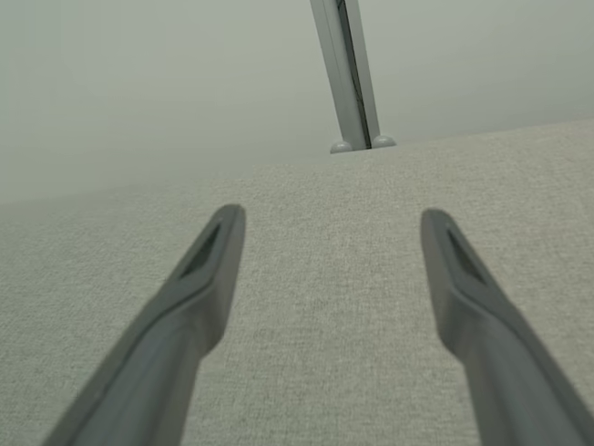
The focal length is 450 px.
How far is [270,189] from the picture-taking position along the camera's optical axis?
15.92 inches

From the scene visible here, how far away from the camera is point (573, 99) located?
0.610 metres

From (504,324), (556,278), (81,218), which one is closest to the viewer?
(504,324)

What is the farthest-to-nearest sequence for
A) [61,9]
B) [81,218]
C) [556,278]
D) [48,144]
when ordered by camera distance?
[48,144], [61,9], [81,218], [556,278]

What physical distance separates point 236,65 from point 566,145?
0.513 m

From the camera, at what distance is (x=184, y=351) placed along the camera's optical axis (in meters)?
0.077

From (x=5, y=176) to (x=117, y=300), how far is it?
0.800 m

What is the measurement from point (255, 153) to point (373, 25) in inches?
11.55

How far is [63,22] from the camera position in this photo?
2.375 ft

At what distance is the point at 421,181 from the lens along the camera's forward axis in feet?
1.139

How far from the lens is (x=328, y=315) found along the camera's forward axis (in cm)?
25.2

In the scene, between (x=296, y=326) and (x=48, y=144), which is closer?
(x=296, y=326)

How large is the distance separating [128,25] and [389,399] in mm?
704

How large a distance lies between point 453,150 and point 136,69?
1.869ft

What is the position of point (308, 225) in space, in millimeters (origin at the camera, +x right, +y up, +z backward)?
(9, -2, -331)

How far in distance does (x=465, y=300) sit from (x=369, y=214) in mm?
248

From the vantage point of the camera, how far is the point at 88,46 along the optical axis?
2.421ft

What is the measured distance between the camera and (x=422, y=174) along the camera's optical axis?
35.9 cm

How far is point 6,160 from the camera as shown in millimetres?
918

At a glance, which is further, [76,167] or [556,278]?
[76,167]

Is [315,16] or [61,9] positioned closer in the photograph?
[315,16]

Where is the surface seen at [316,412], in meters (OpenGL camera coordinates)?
(0.009, -0.086, -0.207)

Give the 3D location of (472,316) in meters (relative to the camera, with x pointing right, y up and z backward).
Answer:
(0.030, -0.016, -0.076)
